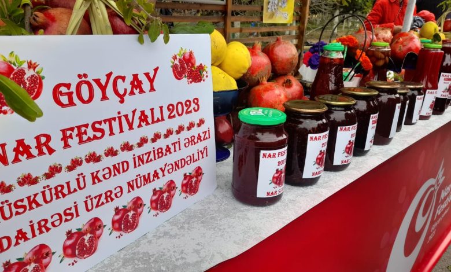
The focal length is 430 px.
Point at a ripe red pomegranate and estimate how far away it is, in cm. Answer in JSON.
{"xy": [56, 22], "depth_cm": 62.9}
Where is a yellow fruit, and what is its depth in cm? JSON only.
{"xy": [236, 60], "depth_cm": 104.3}
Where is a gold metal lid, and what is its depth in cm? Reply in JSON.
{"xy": [305, 106], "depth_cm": 83.2}
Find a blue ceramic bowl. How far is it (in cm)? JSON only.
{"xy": [226, 99], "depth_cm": 91.6}
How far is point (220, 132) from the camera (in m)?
1.030
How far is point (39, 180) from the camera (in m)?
0.585
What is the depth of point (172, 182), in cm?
75.1
